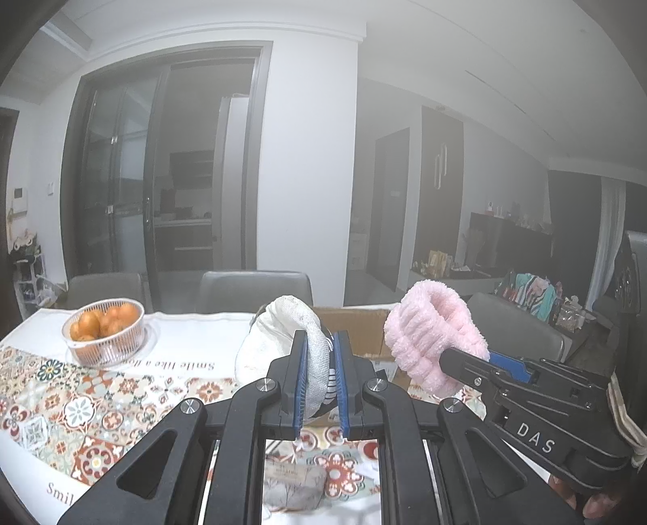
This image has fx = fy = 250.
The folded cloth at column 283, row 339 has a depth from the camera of 0.14m.
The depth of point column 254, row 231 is 1.46m.
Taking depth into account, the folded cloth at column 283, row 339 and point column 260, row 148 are 1.46m apart.
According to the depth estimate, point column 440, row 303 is 0.18m from the camera.
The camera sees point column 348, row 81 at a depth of 1.29m.
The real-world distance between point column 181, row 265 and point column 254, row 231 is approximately 2.23m.
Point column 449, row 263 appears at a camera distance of 2.49m.
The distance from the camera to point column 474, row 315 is 0.62m.
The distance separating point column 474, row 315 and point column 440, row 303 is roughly 0.58m.
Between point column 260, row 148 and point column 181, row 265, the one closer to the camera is point column 260, row 148.
